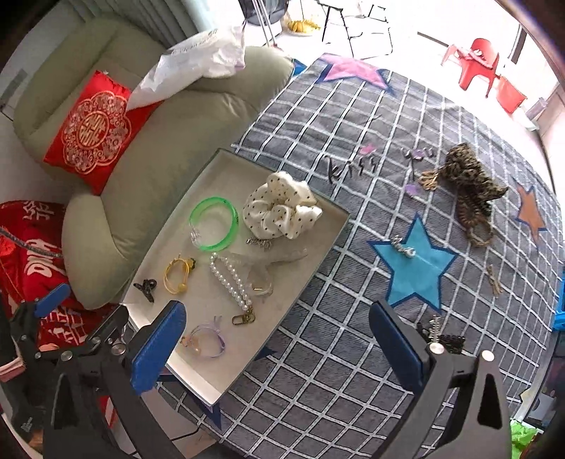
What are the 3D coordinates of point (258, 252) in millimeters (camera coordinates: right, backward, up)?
(-23, -269, -15)

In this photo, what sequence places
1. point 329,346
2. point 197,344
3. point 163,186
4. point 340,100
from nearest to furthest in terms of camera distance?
point 329,346 < point 197,344 < point 340,100 < point 163,186

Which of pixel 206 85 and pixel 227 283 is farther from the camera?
pixel 206 85

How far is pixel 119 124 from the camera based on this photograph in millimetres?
524

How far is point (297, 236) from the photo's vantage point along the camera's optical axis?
0.259 m

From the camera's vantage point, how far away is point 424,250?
9.26 inches

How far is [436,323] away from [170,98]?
2.924ft

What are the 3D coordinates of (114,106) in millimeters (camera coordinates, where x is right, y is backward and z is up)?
(-575, -495, 477)

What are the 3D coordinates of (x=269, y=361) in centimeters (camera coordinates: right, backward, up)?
(-0.9, -24.1, -14.9)

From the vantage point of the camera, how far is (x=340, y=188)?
10.84 inches

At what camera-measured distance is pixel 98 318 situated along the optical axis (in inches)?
22.64

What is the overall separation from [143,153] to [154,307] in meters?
0.476

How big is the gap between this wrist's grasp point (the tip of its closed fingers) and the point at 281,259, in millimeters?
130

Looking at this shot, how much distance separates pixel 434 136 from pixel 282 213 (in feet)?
1.004

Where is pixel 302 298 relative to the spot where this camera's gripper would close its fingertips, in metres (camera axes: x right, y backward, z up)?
(0.030, -0.123, -0.032)

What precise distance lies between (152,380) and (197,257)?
0.758ft

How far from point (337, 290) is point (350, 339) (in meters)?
0.062

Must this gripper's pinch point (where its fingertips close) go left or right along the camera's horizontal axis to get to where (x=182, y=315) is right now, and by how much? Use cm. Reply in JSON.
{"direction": "left", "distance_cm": 5.3}

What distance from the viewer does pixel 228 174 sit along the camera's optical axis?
305 mm

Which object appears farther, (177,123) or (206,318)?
(177,123)

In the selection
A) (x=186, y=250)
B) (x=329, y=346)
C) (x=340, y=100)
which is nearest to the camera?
(x=329, y=346)

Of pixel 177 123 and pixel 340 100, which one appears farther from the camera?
pixel 177 123

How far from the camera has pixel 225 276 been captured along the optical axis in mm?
271

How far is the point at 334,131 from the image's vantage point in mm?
301

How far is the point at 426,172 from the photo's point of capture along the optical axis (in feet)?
0.847

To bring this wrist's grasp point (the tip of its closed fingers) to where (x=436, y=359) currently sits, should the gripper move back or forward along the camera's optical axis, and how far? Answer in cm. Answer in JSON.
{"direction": "back", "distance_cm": 7.2}

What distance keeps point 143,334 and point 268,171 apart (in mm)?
242
